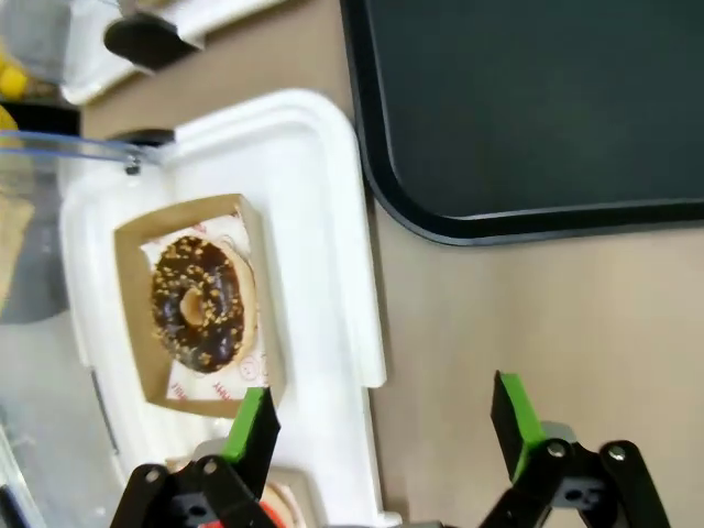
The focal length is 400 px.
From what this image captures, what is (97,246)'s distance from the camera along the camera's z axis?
33.2cm

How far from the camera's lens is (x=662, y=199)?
0.18 m

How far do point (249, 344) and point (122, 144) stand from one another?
15.7 centimetres

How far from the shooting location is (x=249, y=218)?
24.8cm

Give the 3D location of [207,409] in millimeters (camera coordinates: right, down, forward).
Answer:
(-106, 103, 268)

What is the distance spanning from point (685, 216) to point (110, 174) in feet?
1.38

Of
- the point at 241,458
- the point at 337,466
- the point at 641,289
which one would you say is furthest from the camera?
the point at 337,466

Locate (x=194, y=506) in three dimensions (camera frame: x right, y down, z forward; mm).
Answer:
(-44, 67, 92)

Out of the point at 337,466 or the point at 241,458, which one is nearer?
the point at 241,458

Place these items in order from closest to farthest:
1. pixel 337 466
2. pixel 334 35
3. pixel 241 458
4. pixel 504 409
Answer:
pixel 241 458 → pixel 504 409 → pixel 334 35 → pixel 337 466

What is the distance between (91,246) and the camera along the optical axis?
0.33 metres

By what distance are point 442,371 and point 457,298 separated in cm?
4.7

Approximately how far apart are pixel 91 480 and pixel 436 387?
358mm

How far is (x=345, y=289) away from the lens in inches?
8.91

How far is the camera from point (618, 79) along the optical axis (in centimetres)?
18.0

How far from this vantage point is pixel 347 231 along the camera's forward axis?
222 millimetres

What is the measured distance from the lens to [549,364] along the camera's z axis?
21.4cm

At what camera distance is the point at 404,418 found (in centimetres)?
24.8

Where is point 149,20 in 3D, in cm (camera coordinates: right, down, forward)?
(-14.8, -18.2, 22.3)

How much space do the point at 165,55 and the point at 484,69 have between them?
0.24m

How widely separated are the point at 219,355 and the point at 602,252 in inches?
9.66

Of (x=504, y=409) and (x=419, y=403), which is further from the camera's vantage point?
(x=419, y=403)
